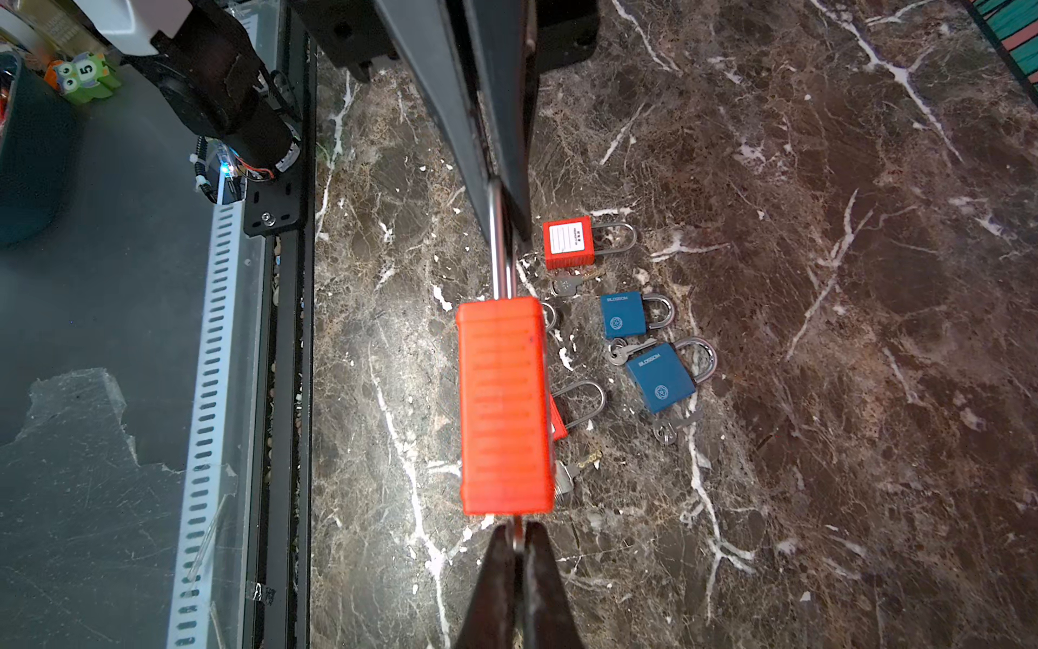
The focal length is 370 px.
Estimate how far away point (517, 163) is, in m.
0.10
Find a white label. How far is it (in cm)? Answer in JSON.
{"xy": [567, 235], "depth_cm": 34.1}
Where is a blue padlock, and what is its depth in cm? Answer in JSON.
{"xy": [621, 305], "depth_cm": 32.1}
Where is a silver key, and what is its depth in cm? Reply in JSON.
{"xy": [618, 350], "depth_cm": 32.2}
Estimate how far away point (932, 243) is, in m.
0.31
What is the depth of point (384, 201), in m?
0.41
